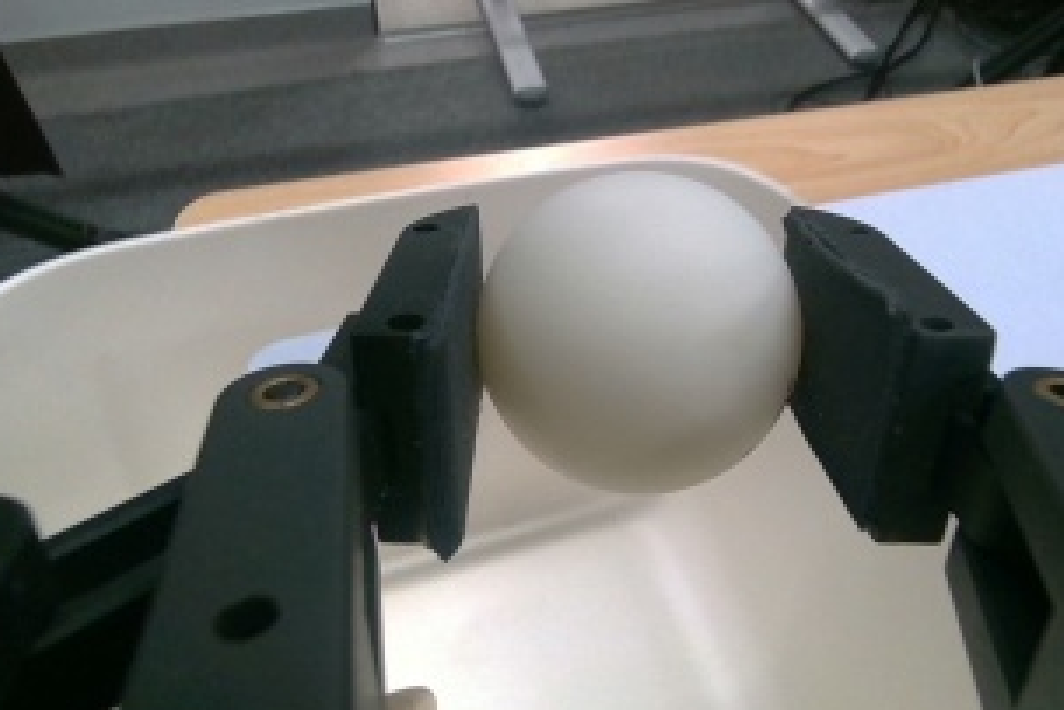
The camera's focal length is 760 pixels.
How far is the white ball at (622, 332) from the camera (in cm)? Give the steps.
Real span ≈ 4.4 cm
Opposite edges: (481, 332), (799, 332)
Span in the image = 799 - 481 = 318 px
Distance = focal length · real span / span in the image = 760 · 4.4 / 318 = 10.5 cm
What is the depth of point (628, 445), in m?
0.10
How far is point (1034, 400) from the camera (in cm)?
7.4
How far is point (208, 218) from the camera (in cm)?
37.1
